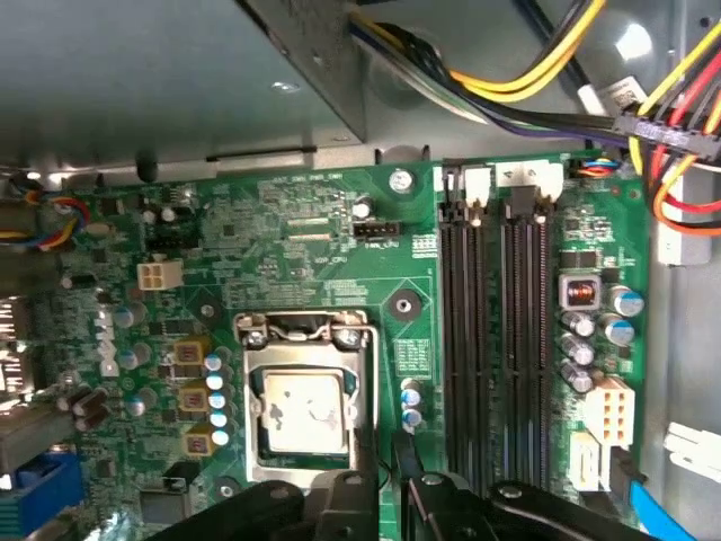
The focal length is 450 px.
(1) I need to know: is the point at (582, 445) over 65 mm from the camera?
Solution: yes
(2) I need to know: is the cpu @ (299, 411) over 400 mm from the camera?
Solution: no
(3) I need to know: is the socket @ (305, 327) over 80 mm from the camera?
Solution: yes
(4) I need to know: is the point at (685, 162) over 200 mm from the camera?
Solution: no
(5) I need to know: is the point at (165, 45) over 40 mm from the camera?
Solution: yes
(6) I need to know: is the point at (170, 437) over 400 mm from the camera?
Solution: no
